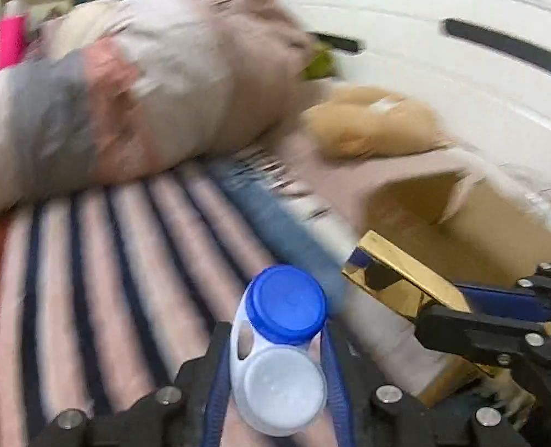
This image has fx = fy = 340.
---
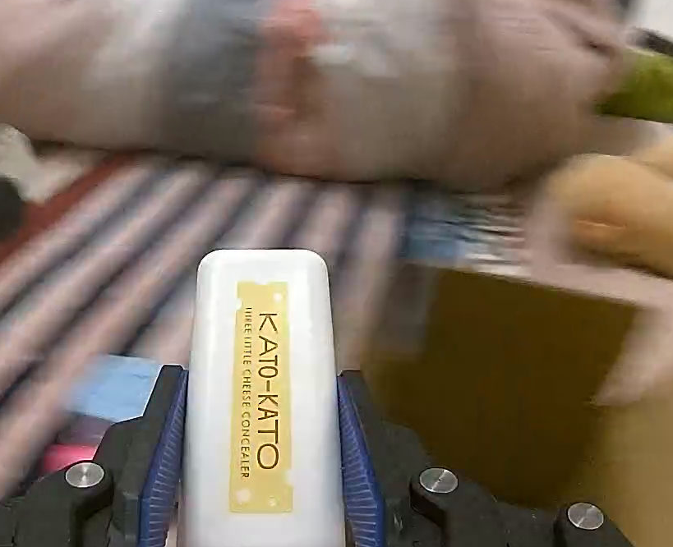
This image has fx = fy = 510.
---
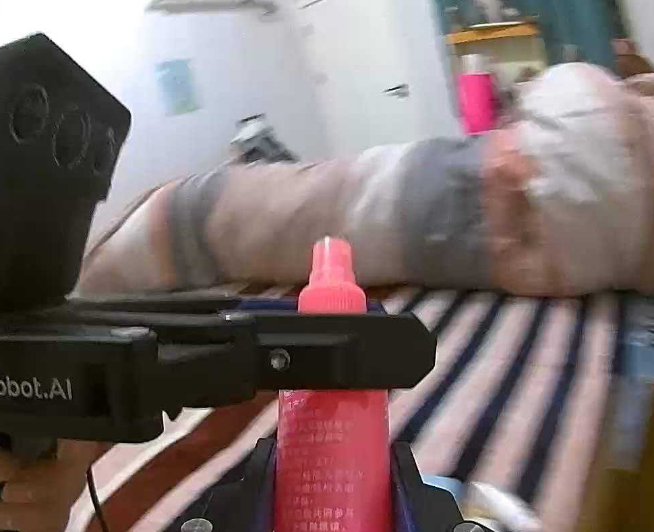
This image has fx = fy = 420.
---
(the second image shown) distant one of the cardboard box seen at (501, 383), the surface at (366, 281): the surface at (366, 281)
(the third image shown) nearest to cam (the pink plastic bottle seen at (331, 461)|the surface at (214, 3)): the pink plastic bottle seen at (331, 461)
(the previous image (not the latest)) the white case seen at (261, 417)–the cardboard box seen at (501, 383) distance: 0.21 metres
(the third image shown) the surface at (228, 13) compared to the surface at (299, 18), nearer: the surface at (228, 13)
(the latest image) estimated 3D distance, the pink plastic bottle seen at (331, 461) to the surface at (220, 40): 3.38 metres
